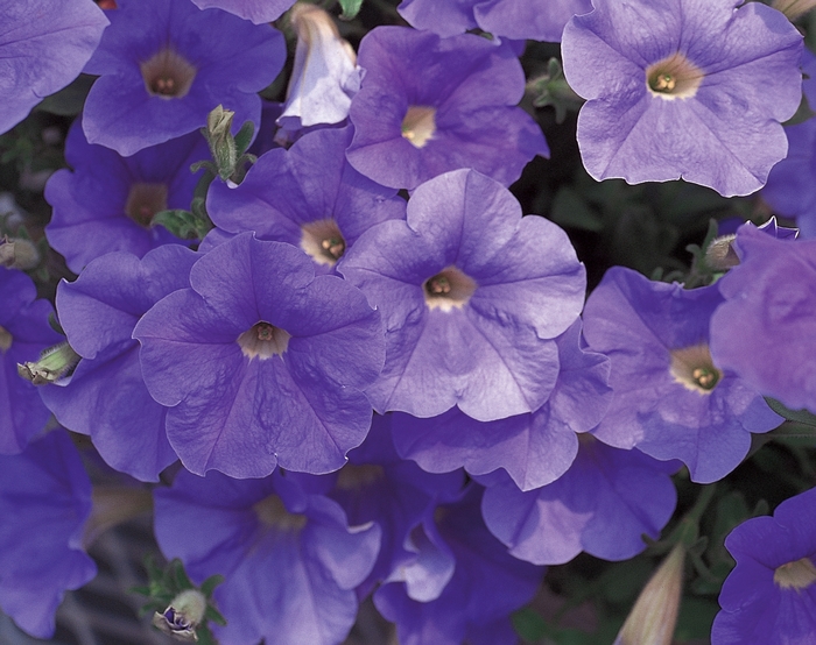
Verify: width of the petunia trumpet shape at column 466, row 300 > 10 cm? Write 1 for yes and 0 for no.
0
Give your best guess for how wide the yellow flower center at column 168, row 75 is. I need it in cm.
Roughly 1.4 cm.
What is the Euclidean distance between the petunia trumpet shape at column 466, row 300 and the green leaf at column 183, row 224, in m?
approx 0.074 m
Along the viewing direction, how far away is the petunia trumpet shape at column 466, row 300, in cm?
Looks like 32.9 cm.
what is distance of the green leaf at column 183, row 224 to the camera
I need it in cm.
Approximately 32.5 cm.
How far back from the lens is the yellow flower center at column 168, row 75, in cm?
I'd say 34.5 cm.
